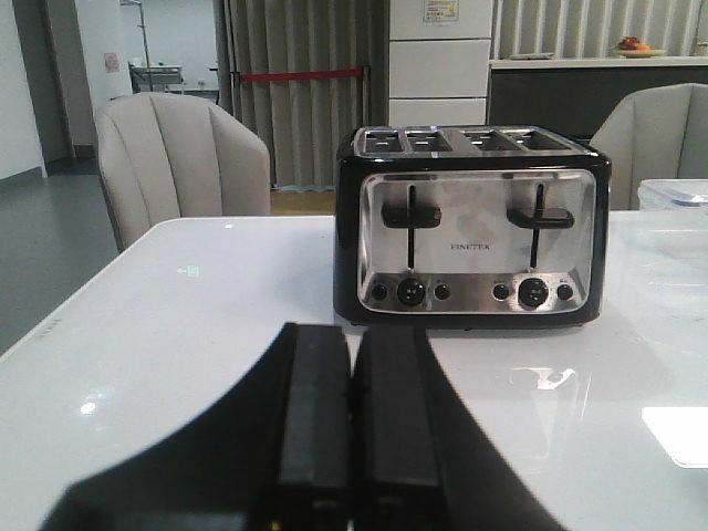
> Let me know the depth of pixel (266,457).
Its depth is about 7.3cm.
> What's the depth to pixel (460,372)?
Approximately 47.2cm.
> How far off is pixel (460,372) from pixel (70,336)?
approx 38.4cm
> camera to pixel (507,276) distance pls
51.2cm.
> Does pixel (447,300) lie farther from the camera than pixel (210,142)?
nope
